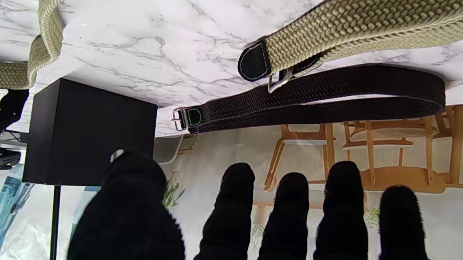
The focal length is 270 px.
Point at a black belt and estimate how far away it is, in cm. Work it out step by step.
Position in the image: (255, 108)
Edges: (202, 104), (444, 87)
Size in pixels = sqrt((444 - 202)^2 + (104 - 87)^2) = 243 px
Actual size: about 34.3 cm
Depth = focal length * actual size / size in pixels = 270 * 34.3 / 243 = 38.1 cm
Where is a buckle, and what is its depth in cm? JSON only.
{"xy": [287, 78], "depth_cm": 25.7}
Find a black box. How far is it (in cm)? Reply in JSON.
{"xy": [88, 122], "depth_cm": 39.9}
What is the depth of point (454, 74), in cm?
30.8
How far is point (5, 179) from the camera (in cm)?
226.2
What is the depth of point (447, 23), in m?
0.175
